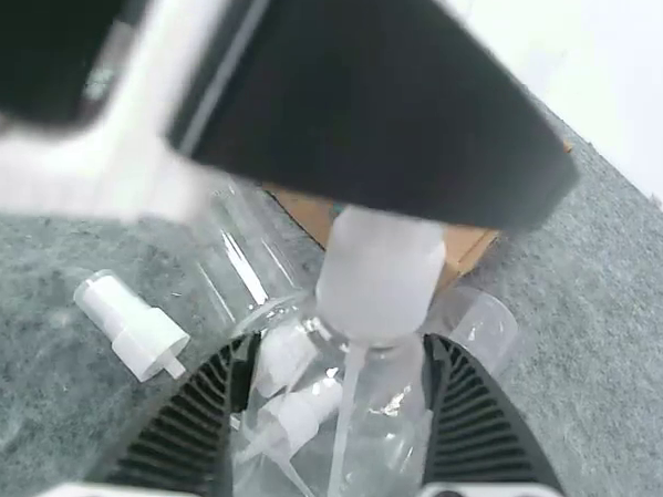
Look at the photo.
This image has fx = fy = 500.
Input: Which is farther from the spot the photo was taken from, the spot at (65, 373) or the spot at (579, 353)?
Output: spot at (579, 353)
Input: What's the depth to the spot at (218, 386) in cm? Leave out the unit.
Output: 10.4
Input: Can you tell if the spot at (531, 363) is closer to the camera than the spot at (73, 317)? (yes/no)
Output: No
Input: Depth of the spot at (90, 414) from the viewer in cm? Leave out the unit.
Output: 17.8
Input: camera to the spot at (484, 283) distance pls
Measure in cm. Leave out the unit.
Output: 27.9
